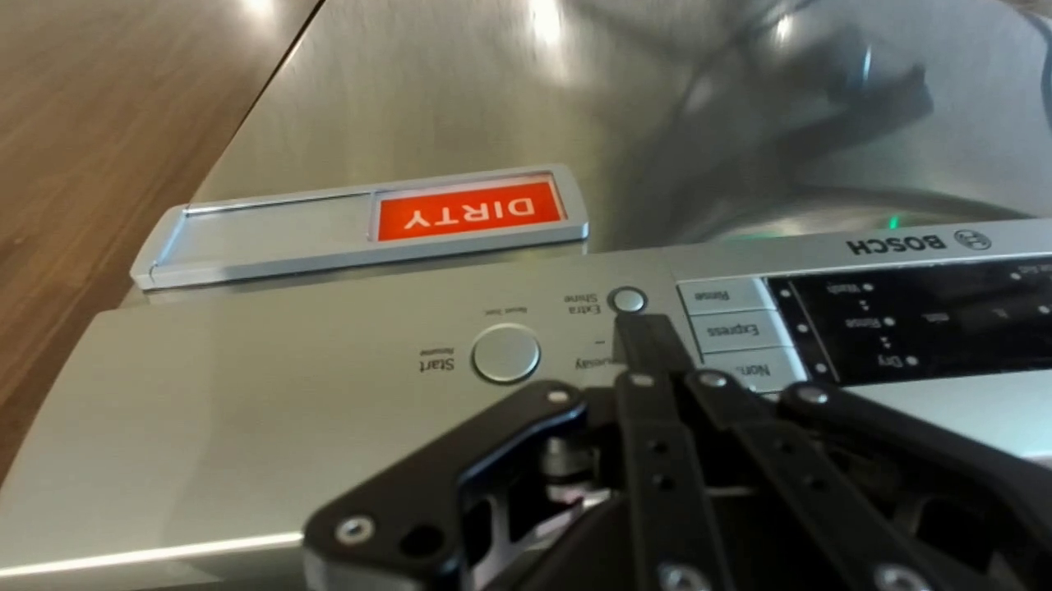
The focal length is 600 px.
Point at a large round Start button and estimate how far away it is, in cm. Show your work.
Position in the image: (505, 354)
Endpoints: (472, 353), (540, 353)
Size in the image = 540 - 472 = 68 px
Actual size ≈ 2.1 cm
Depth = focal length * actual size / size in the image = 600 * 2.1 / 68 = 18.5 cm
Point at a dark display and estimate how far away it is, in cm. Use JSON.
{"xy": [943, 321], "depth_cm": 19.3}
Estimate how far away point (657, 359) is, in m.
0.140
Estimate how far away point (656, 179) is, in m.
0.298
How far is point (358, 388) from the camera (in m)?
0.184
